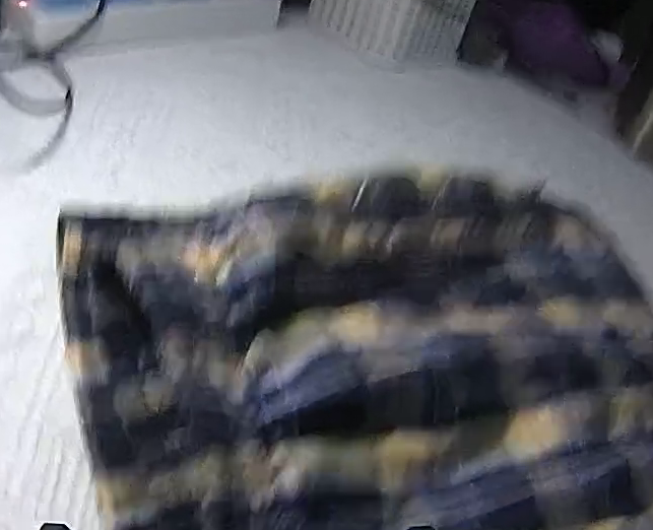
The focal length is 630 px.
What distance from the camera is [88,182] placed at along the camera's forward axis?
0.251 m

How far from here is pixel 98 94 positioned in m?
0.312

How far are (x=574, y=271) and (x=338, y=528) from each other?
17.5 centimetres

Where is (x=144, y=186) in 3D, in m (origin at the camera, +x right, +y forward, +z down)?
(-0.077, 0.259, -0.035)

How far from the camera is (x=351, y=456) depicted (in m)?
0.175

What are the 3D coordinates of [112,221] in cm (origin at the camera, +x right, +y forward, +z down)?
(-7.7, 21.8, -1.7)

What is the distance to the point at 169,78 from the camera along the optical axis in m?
0.345

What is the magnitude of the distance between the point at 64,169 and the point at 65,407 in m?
0.126

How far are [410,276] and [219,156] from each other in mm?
113

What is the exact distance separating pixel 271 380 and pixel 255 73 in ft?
0.821

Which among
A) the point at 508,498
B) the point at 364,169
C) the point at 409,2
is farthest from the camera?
the point at 409,2

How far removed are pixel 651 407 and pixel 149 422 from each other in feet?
0.636

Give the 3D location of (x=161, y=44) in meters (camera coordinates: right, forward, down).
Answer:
(-0.101, 0.380, -0.148)

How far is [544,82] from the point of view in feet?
1.709

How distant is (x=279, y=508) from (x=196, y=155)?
0.598ft

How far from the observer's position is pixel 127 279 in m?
0.200

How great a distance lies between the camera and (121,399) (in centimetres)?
16.9

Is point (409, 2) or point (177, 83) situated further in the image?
point (409, 2)

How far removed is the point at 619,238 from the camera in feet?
1.202

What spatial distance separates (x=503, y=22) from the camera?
535 millimetres

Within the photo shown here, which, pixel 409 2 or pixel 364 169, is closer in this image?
pixel 364 169

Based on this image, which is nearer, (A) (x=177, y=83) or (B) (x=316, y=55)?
(A) (x=177, y=83)

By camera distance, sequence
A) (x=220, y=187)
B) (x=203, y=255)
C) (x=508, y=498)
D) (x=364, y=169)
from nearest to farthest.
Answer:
1. (x=508, y=498)
2. (x=203, y=255)
3. (x=220, y=187)
4. (x=364, y=169)
